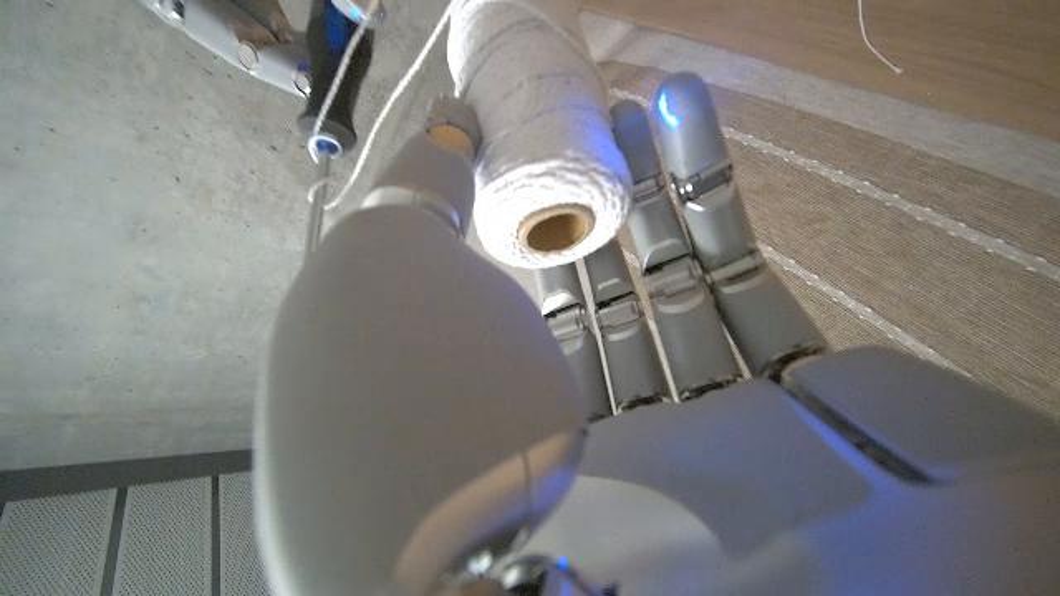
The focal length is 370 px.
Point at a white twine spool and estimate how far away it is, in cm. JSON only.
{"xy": [539, 141], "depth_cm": 10.4}
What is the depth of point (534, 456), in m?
0.05
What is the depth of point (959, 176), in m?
0.37
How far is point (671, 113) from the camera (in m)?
0.11
